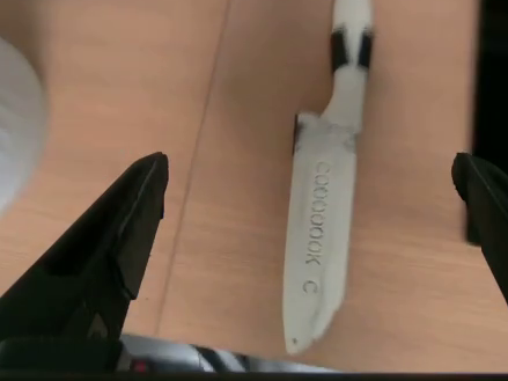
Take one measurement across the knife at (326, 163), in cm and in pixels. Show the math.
Real size ≈ 4.4 cm
Edge pixels: (293, 160), (355, 167)
Size in the image = √((355 - 293)² + (167 - 160)²) = 62 px
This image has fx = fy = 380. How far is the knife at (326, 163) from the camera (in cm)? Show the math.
Depth = focal length × real size / size in the image = 380 × 4.4 / 62 = 27.0 cm
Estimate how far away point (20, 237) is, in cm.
26.8
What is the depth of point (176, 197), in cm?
27.5
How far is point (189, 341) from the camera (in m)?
0.252
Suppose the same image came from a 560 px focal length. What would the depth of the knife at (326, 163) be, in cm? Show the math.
Depth = focal length × real size / size in the image = 560 × 4.4 / 62 = 39.7 cm
